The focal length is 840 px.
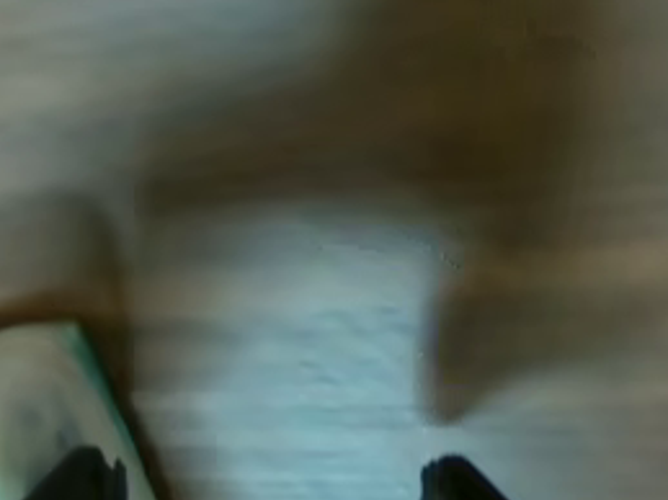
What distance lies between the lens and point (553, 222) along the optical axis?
0.314 feet

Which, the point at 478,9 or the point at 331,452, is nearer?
the point at 478,9

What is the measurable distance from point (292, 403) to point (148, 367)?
0.063 ft

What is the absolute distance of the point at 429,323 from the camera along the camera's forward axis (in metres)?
0.103

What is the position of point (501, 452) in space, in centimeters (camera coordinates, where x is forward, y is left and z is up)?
(11.1, -2.1, -2.6)

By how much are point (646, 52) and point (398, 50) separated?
25mm

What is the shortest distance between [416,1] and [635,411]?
58mm

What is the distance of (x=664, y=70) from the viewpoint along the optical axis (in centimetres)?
8.7

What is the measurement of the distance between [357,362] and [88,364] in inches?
1.35

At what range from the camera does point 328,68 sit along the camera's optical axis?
0.292 ft

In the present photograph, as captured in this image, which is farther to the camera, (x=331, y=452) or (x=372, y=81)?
(x=331, y=452)

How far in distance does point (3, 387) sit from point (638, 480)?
80 mm

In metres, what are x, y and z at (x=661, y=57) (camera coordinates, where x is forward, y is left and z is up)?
(0.086, -0.034, 0.020)

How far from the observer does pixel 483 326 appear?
0.103 m

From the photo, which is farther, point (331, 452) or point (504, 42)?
point (331, 452)

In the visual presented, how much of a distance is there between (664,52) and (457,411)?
0.050m

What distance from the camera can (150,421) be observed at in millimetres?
113

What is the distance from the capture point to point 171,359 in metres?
0.108

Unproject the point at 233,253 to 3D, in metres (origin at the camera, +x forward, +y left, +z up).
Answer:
(0.100, 0.012, 0.000)

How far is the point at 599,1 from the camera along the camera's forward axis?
84 mm

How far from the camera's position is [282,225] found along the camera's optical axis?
0.098 metres
